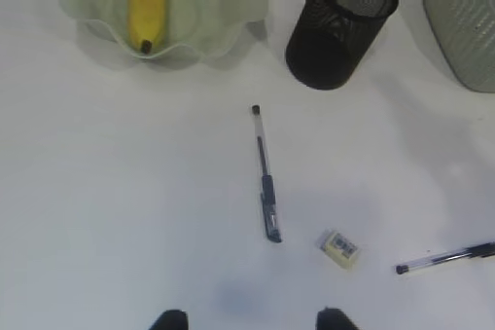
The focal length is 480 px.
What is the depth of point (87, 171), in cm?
42.5
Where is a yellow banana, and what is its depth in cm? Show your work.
Pixel: (139, 19)
Edge pixels: (128, 27), (164, 27)
Span in pixels = 164 - 128 = 36 px
Actual span ≈ 3.3 cm
Distance from the camera = focal length · actual span / span in pixels = 480 · 3.3 / 36 = 44.0 cm
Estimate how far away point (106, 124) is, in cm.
44.8
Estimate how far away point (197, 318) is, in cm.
39.7
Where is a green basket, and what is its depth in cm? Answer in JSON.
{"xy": [489, 60], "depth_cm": 53.3}
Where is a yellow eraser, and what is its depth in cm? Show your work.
Pixel: (337, 247)
Edge pixels: (326, 239), (354, 260)
Span in pixels = √((354 - 326)² + (260 - 239)²) = 35 px
Actual span ≈ 3.2 cm
Distance from the camera = focal length · actual span / span in pixels = 480 · 3.2 / 35 = 43.9 cm
